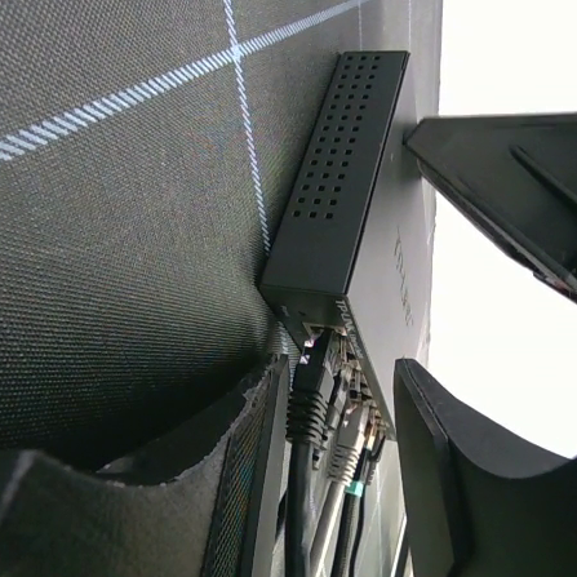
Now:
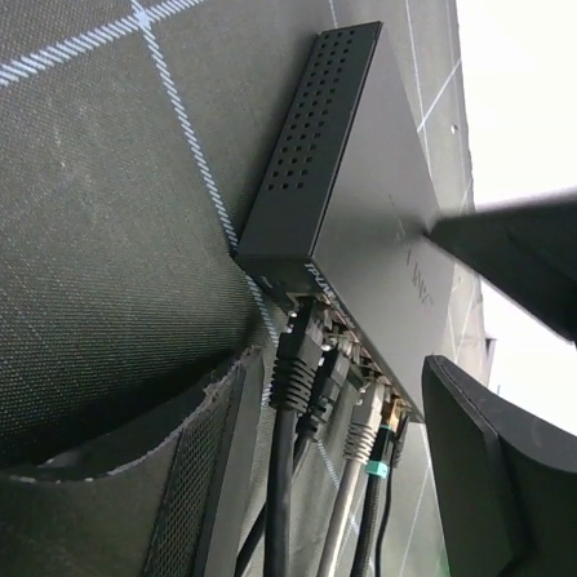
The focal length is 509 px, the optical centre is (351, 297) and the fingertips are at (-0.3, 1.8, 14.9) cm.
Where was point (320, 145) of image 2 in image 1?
[349, 175]
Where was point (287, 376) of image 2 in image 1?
[305, 409]
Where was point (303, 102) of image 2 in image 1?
[328, 126]
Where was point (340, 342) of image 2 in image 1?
[343, 369]
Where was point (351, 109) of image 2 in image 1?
[380, 142]
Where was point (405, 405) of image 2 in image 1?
[384, 425]
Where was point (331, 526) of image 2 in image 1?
[313, 550]
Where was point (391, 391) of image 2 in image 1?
[375, 413]
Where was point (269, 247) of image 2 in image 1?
[300, 279]
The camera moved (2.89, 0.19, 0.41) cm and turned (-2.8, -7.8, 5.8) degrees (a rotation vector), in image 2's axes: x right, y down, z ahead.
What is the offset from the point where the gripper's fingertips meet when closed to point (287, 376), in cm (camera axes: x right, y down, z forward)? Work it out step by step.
Same point in image 1: (305, 409)
Lens distortion: small
With the camera's turn undone = (305, 409) rotated by (2.8, 7.8, -5.8) degrees = (385, 384)
Shift in x = 385 - 287 = 98 px
Pixels from centre = 385 - 351 = 34 px
Depth = (focal length · move right - pixels from centre · move ahead) / shift = (509 · 2.89 - 34 · 0.41) / 98 = (1471.01 - 13.94) / 98 = 1457.07 / 98 = 14.9 cm
Right of the camera = (x - centre x) · depth / focal length = (287 - 351) · 14.9 / 509 = -1.9 cm
Down from the camera = (y - centre y) · depth / focal length = (376 - 297) · 14.9 / 509 = 2.3 cm
Offset = (right, down, depth) - fingertips = (-1.9, 2.3, 14.9) - (-0.3, 1.8, 14.9) = (-1.6, 0.5, 0.0) cm
Between the fingers? yes
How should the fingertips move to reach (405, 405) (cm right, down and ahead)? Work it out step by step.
Same point in image 1: (384, 425)
Lens distortion: small
With the camera's turn undone = (384, 425) rotated by (2.8, 7.8, -5.8) degrees = (466, 394)
Shift in x = 466 - 405 = 61 px
Pixels from centre = 466 - 351 = 115 px
Depth = (focal length · move right - pixels from centre · move ahead) / shift = (509 · 2.89 - 115 · 0.41) / 61 = (1471.01 - 47.15) / 61 = 1423.86 / 61 = 23.3 cm
Right of the camera = (x - centre x) · depth / focal length = (405 - 351) · 23.3 / 509 = 2.5 cm
Down from the camera = (y - centre y) · depth / focal length = (405 - 297) · 23.3 / 509 = 4.9 cm
Offset = (right, down, depth) - fingertips = (2.5, 4.9, 23.3) - (-0.3, 1.8, 14.9) = (2.8, 3.1, 8.4) cm
Between the fingers? no
